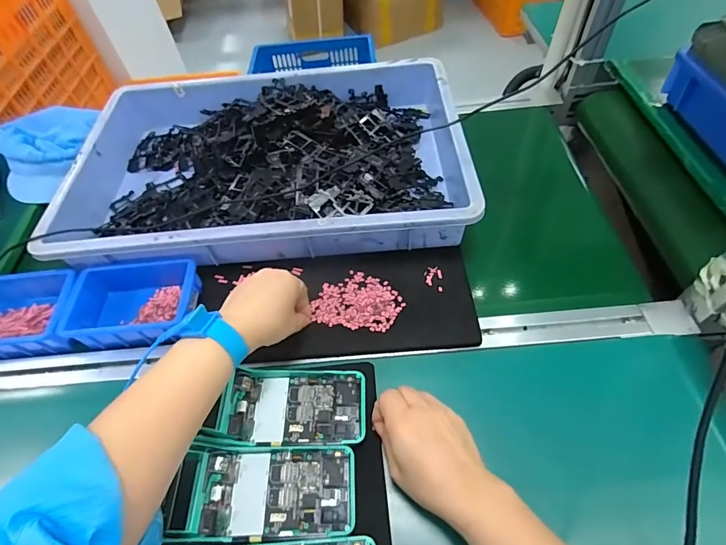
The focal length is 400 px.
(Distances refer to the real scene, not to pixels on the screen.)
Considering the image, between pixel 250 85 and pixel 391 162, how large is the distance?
27.7 cm

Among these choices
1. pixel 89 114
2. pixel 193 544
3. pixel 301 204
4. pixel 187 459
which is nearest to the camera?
pixel 193 544

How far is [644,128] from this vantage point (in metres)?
0.629

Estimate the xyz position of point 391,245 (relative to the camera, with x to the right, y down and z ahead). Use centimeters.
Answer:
(3.7, -3.5, 52.6)

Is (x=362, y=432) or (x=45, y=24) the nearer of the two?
(x=362, y=432)

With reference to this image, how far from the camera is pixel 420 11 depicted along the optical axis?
6.689 ft

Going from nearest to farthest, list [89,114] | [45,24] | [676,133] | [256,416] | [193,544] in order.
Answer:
[193,544]
[256,416]
[676,133]
[89,114]
[45,24]

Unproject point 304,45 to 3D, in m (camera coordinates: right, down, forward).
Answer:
(-0.223, -0.861, 1.529)

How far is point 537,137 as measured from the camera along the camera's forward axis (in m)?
0.782

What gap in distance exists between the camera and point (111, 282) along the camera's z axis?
1.743ft

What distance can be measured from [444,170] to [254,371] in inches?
15.77

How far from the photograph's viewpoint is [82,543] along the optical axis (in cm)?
22.0

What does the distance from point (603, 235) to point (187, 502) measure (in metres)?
0.789

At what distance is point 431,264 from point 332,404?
8.57 inches

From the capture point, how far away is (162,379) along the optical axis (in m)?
0.308

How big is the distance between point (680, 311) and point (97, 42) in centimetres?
171.2

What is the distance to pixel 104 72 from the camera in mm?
1351

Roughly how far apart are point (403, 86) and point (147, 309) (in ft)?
1.746

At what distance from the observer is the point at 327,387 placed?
428 millimetres

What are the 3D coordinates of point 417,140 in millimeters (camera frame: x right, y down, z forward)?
(88, -213, 651)

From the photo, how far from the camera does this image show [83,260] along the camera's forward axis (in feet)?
1.700

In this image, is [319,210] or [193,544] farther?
[319,210]

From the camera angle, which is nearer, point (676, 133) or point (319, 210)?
point (319, 210)
